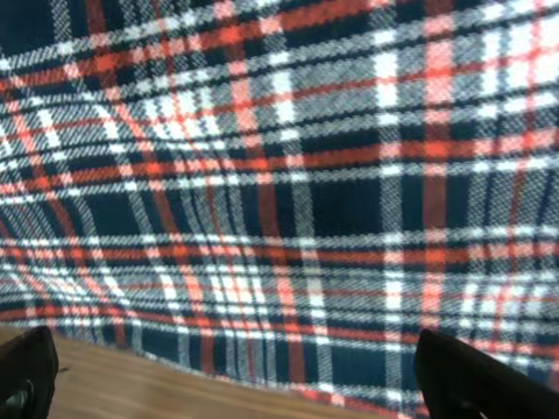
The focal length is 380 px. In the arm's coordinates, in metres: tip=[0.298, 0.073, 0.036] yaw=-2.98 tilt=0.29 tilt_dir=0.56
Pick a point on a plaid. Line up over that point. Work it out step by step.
Plaid: at (241, 186)
Spot straight below the gripper: (278, 246)
Offset right in the picture ≈ -0.014 m
Offset up in the picture ≈ 0.021 m
Picture right, in the arm's axes = (cos(yaw), sin(yaw)) = (cos(-2.98), sin(-2.98)) = (-0.987, -0.161)
Picture up, in the arm's axes = (-sin(yaw), cos(yaw)) = (0.161, -0.987)
Move = offset right × picture right + offset up × picture up = -0.014 × (-0.987, -0.161) + 0.021 × (0.161, -0.987) = (0.017, -0.018) m
New position = tip + move = (0.298, 0.073) + (0.017, -0.018) = (0.315, 0.055) m
Length of the move = √(0.017² + (-0.018)²) = 0.025 m
Lined up already (within 0.02 m)? 0.025 ≥ 0.02, so no
